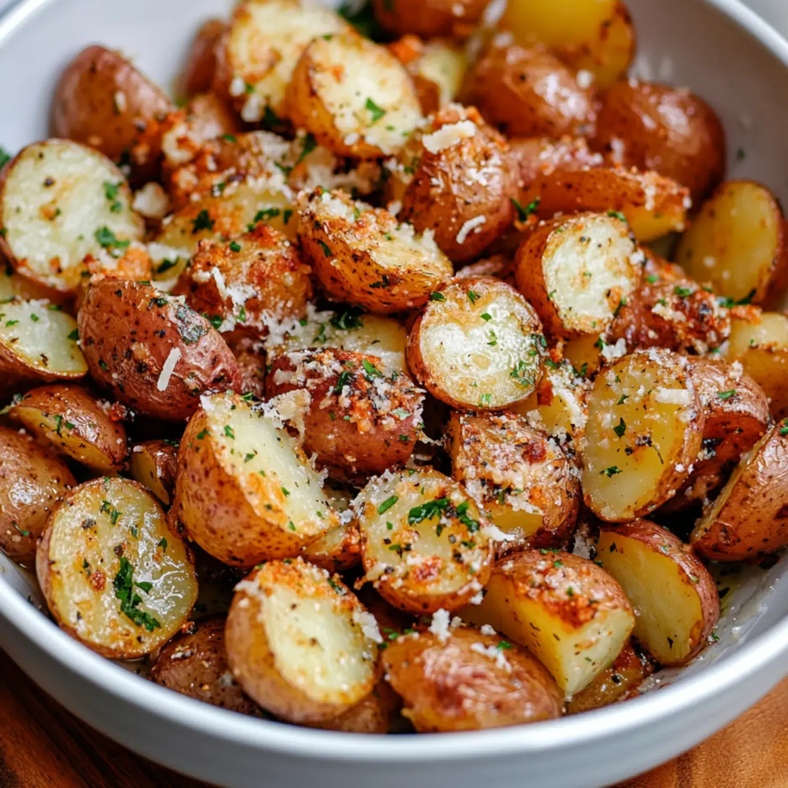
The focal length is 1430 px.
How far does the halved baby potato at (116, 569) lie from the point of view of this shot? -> The halved baby potato at (116, 569) has a depth from the camera of 0.343 m.
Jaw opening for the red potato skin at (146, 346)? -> In reality, the red potato skin at (146, 346) is 0.028 m wide.
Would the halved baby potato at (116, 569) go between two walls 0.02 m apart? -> no
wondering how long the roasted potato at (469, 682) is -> At its longest, the roasted potato at (469, 682) measures roughly 0.039 m.
